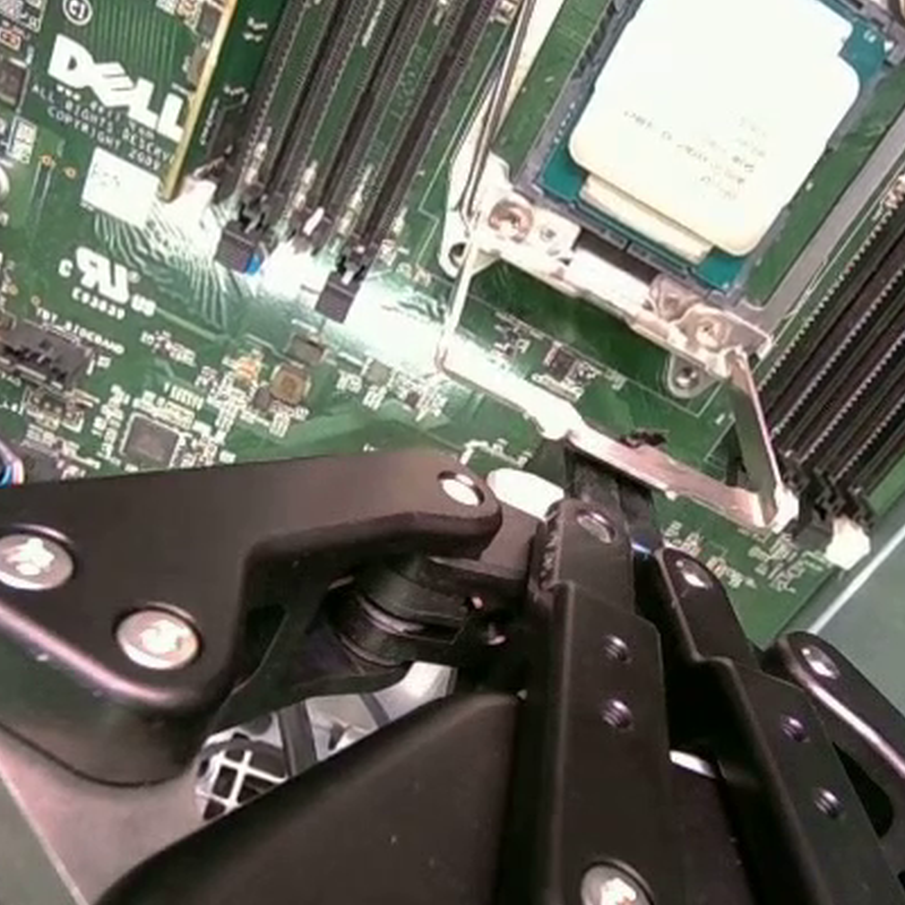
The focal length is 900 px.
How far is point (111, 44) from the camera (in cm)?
16.5
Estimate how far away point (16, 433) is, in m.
0.208
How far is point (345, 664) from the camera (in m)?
0.112
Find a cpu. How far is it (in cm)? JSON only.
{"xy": [725, 102], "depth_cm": 16.2}
